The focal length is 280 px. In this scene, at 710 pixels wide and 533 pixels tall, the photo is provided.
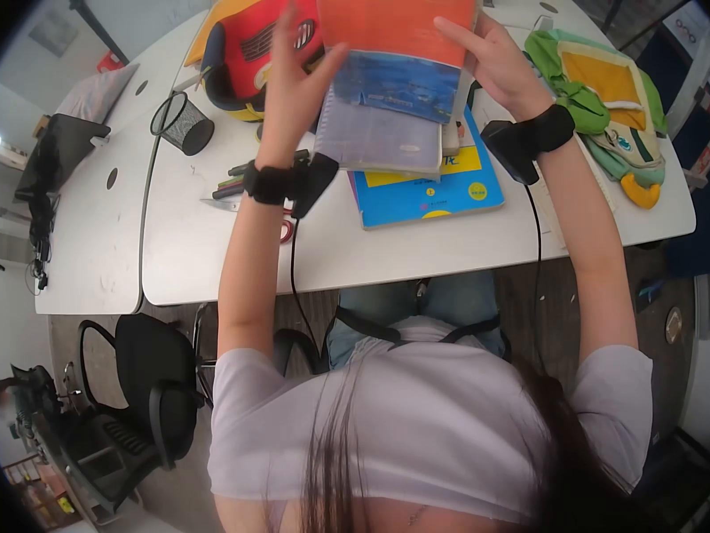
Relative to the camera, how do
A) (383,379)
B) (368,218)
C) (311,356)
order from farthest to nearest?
(311,356) > (368,218) > (383,379)

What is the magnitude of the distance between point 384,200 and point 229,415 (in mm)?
291

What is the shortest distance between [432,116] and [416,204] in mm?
108

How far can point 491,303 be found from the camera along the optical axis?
49.3 cm

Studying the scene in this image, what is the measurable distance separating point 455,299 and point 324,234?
304 mm

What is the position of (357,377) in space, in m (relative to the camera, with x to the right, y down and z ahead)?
(0.002, 0.102, 0.238)

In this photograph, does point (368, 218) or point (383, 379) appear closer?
point (383, 379)

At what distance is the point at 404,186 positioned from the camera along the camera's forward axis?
0.32 m

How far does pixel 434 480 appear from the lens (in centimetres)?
12.1

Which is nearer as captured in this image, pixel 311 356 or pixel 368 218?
pixel 368 218

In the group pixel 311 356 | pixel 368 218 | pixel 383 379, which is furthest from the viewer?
pixel 311 356

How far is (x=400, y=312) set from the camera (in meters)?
0.54

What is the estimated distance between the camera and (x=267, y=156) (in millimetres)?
212

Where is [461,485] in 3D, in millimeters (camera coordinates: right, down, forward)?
(60, 130, 114)

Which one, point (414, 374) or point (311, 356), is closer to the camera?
point (414, 374)

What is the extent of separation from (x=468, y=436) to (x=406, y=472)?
0.166 ft

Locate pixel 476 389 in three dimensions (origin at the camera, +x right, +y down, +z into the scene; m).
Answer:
(0.098, 0.101, 0.191)

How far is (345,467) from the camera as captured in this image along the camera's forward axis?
0.14 m

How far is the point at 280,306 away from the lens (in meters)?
1.05

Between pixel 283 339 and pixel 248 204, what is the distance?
0.31 m

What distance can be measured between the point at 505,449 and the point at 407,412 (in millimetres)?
80

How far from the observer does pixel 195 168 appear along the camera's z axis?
15.98 inches

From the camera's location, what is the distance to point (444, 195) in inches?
12.25
